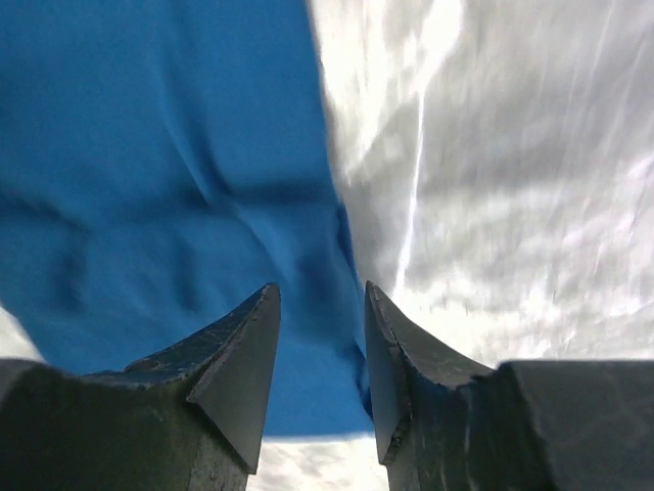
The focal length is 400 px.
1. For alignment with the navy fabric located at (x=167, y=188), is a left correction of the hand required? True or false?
True
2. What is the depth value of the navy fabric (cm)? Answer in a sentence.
Along the camera's viewing axis, the navy fabric is 20.3 cm out.
